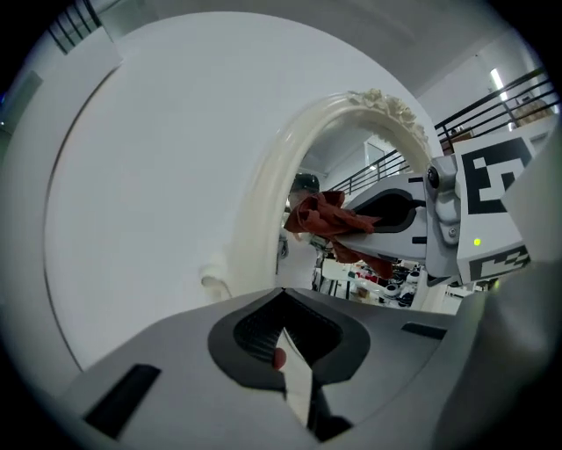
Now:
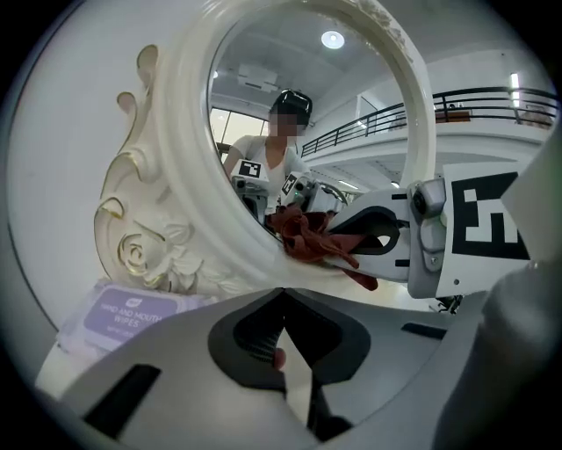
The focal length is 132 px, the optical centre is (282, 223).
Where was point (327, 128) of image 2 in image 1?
[341, 178]
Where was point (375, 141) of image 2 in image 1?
hidden
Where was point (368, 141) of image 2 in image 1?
hidden
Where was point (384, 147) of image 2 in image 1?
hidden
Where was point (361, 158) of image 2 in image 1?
hidden
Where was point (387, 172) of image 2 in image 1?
hidden
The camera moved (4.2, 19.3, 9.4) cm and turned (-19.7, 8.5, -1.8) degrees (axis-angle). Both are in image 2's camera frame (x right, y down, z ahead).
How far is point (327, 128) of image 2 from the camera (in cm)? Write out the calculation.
In image 1: (341, 178)
Lens distortion: too large to triangulate
Depth by eye ≈ 435.0 cm
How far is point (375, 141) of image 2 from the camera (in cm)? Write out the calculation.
In image 1: hidden, so can't triangulate
Depth by eye ≈ 205.0 cm
